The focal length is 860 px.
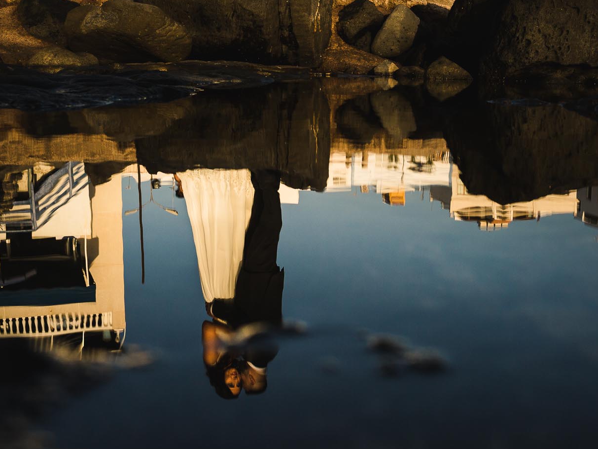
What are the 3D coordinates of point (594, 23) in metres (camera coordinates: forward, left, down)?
(15.87, -5.52, -3.77)

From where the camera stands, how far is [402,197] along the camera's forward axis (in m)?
4.04

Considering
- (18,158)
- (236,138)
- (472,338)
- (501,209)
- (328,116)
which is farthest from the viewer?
(328,116)

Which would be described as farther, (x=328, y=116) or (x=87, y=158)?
(x=328, y=116)

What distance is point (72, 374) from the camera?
66.6 inches

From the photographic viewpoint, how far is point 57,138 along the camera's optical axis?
616 centimetres

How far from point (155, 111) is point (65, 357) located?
6972 mm

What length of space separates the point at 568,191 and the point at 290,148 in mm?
2122

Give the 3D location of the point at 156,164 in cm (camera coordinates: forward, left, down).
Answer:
(491, 79, -33)

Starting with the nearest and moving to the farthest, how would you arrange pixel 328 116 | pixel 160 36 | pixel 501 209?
pixel 501 209, pixel 328 116, pixel 160 36

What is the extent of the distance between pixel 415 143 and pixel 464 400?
197 inches

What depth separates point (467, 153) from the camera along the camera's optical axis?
5.72 metres

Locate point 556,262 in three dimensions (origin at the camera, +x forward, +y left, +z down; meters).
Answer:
(2.69, -0.82, 0.12)

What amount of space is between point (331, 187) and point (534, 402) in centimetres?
284

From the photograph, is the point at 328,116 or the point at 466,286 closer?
the point at 466,286

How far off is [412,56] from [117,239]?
18.3 metres

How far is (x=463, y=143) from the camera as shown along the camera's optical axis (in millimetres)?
6299

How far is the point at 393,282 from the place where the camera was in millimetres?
2435

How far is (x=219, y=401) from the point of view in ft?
5.11

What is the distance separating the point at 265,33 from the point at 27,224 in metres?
14.3

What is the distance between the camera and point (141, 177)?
448 centimetres

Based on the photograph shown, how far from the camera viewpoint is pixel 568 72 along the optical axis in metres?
16.0
